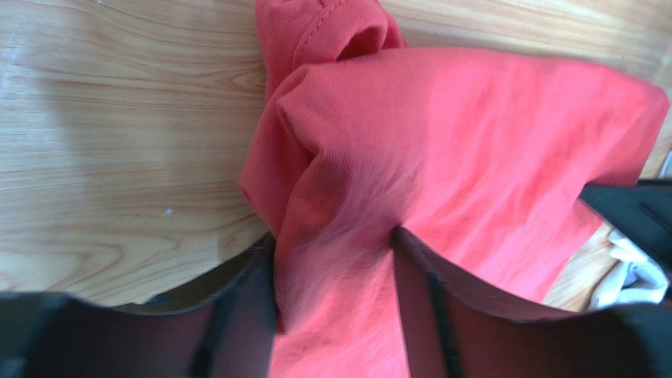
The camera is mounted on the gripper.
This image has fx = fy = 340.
Find the real distance, not the image one, between point <541, 115> and point <391, 225>.
a) 29.2 centimetres
b) 12.4 centimetres
c) 19.0 centimetres
d) 44.9 centimetres
b)

need distance point <22, 80> to point <429, 331>
a) 4.7 centimetres
b) 12.6 centimetres
c) 7.7 centimetres
d) 20.6 centimetres
b)

Could you check if point <22, 80> is closer to the camera than 4 centimetres?
a) No
b) Yes
a)

